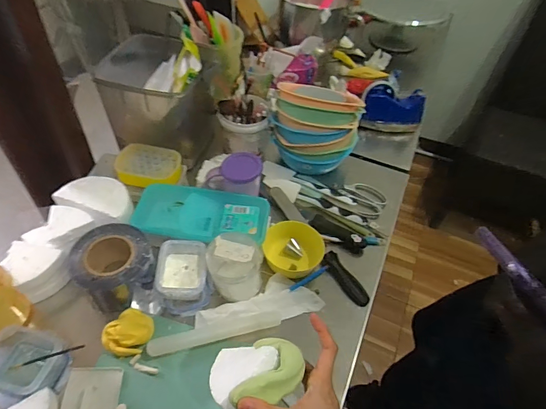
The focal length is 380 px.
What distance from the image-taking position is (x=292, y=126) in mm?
839

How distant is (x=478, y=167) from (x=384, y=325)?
0.763 metres

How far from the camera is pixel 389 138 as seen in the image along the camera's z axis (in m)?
1.028

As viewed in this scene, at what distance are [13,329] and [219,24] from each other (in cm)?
75.4

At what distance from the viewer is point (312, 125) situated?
0.827m

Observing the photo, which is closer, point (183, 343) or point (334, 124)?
point (183, 343)

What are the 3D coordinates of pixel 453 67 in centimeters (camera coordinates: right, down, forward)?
(79.9, -61.1, 173.1)

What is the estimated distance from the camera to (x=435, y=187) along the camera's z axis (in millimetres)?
1807

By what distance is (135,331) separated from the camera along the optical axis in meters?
0.594

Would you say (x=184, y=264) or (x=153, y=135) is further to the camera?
(x=153, y=135)

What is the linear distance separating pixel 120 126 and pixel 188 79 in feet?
0.750

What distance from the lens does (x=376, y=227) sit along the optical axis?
0.795 metres

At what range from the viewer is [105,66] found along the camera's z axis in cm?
80.8

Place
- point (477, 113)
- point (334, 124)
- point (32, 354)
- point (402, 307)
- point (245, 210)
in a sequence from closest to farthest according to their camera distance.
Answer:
point (32, 354)
point (245, 210)
point (334, 124)
point (402, 307)
point (477, 113)

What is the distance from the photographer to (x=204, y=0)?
98.3cm

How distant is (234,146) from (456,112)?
129.9cm

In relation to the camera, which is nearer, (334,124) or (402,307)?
(334,124)

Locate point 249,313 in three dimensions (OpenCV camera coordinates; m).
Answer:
(-0.041, 0.186, 0.638)

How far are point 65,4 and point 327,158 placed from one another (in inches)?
74.25

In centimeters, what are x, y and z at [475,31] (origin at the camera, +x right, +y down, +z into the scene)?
(85.1, -73.1, 164.6)

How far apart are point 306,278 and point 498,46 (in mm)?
1433

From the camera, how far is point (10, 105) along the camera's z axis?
680 mm

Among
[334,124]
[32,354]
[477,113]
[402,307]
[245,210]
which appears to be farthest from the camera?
[477,113]
